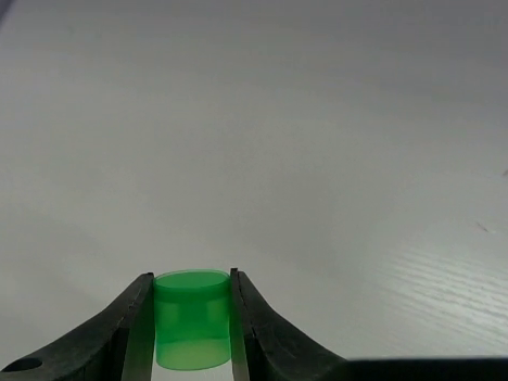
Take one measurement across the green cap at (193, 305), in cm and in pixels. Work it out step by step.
True size ~ 3.2 cm
Edge pixels: (193, 270), (193, 369)
Size in pixels = 369 - 270 = 99 px
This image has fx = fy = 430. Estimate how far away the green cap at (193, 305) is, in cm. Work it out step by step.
Distance = focal length * true size / size in pixels = 430 * 3.2 / 99 = 13.9 cm
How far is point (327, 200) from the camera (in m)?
0.368
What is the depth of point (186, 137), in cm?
42.7
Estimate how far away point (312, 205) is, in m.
0.370
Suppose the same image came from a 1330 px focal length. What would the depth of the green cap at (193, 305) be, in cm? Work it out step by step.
Distance = focal length * true size / size in pixels = 1330 * 3.2 / 99 = 43.0 cm
